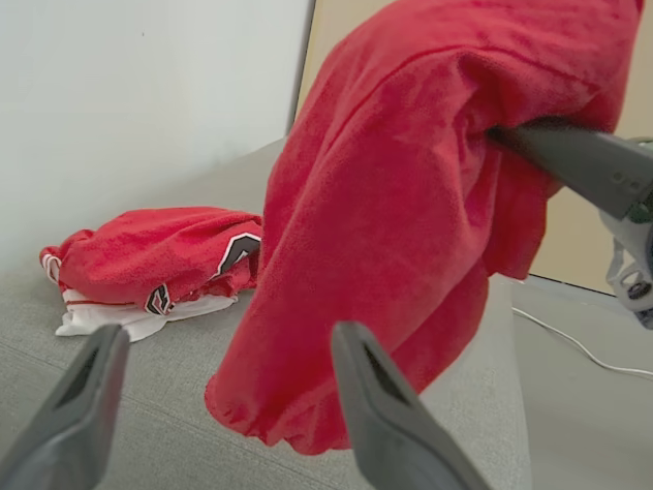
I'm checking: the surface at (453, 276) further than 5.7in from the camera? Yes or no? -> yes
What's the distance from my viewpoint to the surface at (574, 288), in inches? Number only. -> 66.4
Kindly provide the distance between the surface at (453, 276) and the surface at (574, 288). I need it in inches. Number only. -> 65.4
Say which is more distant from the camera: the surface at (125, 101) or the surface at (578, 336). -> surface at (578, 336)
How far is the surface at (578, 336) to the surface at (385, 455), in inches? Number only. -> 57.8
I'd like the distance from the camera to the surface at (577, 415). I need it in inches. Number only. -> 42.5
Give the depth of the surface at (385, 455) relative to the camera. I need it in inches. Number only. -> 3.2
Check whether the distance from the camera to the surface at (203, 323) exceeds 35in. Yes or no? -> no
